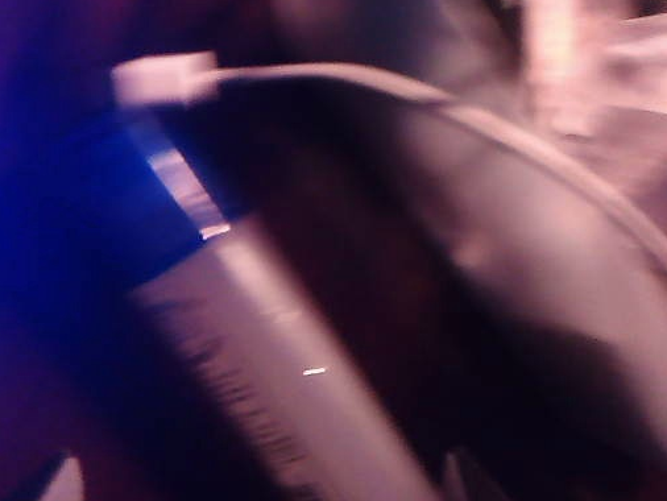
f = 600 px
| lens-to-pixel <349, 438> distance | 17 cm |
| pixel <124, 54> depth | 18 cm |
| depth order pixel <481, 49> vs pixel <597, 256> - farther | pixel <597, 256> |
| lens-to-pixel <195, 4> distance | 18 cm |
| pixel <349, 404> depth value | 17 cm |
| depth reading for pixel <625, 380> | 18 cm |
